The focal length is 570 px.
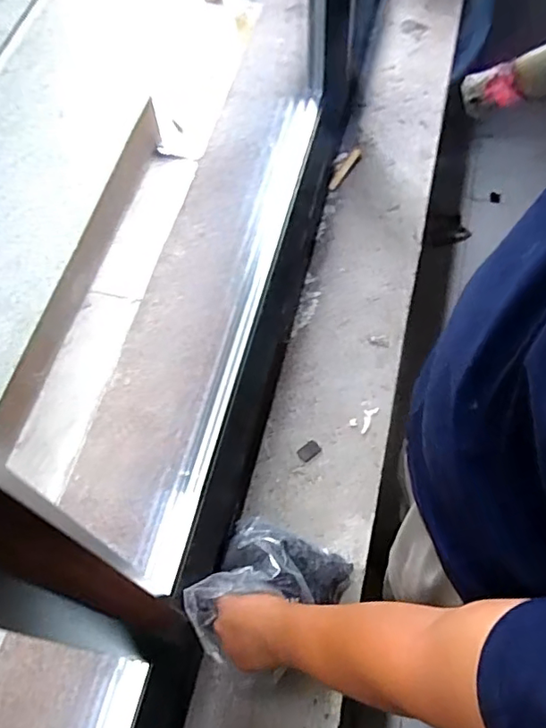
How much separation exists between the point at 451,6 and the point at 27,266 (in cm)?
123.9

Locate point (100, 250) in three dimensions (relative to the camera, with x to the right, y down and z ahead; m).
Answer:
(-0.559, -0.353, 1.990)

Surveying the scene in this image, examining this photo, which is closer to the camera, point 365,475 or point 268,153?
point 365,475

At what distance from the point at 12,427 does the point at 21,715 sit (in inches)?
44.13

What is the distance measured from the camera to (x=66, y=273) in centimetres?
188.2

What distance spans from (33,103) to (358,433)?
1.258 m

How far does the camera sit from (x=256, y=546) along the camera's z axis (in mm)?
701

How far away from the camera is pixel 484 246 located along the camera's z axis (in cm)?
182.5

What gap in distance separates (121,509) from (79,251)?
4.268ft

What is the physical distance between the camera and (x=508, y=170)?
2.008 meters

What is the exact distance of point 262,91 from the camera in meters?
1.282

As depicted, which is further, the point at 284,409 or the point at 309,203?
the point at 309,203

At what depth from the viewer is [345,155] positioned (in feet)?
3.804

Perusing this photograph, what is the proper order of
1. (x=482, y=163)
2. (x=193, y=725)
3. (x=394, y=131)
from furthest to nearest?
(x=482, y=163)
(x=394, y=131)
(x=193, y=725)

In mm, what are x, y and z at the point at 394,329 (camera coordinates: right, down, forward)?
(203, -52, 953)

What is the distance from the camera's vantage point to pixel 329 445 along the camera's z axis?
0.847 meters

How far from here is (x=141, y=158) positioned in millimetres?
2153

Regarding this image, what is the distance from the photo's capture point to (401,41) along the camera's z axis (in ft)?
4.406

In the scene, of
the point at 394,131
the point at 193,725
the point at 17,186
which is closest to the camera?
the point at 193,725

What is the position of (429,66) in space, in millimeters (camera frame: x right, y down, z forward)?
(342, -627, 1322)

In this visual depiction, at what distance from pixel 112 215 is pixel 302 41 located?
92.7cm

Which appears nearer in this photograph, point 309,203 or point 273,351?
point 273,351

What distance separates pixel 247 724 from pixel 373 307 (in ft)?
2.177
